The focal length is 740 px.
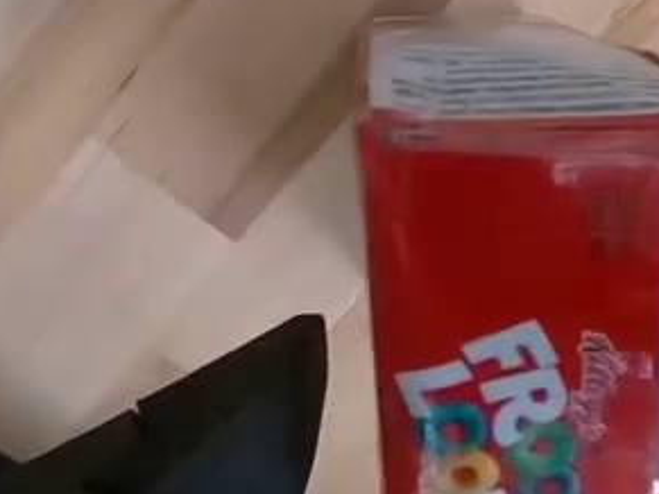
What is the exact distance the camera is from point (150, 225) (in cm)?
19.5

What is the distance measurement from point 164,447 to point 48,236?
13.9cm

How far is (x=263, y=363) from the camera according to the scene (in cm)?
8.8

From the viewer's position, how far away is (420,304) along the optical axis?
0.07 m

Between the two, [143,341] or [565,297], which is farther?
[143,341]

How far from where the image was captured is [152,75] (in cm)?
18.2

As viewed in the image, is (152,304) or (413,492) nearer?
(413,492)

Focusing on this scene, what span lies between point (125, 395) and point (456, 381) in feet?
0.51

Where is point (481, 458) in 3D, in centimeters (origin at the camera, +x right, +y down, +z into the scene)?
(1.6, 2.2, 7.5)

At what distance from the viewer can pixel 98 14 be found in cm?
17.7

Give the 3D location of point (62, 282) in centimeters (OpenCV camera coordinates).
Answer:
(-6.5, 0.8, 20.1)

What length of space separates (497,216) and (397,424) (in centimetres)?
2.5

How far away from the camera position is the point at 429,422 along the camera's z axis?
2.95 inches

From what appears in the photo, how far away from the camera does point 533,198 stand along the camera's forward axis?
0.07 meters

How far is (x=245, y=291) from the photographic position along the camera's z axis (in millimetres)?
201

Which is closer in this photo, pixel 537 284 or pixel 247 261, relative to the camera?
pixel 537 284

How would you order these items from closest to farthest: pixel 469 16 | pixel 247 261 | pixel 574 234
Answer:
pixel 574 234, pixel 469 16, pixel 247 261

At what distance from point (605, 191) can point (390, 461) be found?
0.120ft

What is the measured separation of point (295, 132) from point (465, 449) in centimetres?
12.3

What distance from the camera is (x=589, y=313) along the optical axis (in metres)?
0.07

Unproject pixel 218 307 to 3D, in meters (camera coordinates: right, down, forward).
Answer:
(-0.028, 0.016, 0.202)

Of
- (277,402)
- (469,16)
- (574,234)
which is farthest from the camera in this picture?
(469,16)

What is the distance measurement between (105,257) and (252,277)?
0.04 metres
